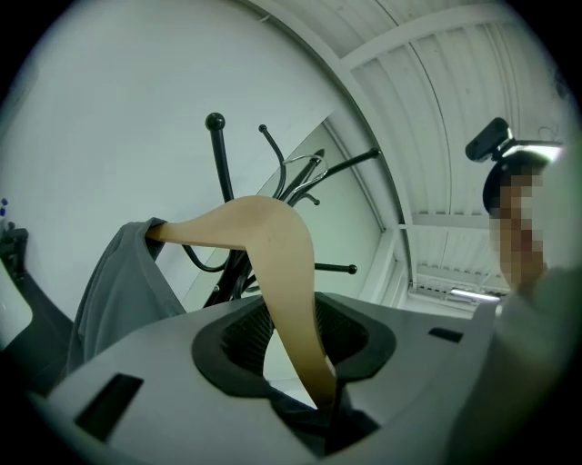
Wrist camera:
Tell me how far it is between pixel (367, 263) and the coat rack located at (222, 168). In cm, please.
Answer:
168.1 cm
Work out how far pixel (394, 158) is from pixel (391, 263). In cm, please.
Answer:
175.6 cm
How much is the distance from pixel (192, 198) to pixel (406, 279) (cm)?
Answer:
376.0 cm
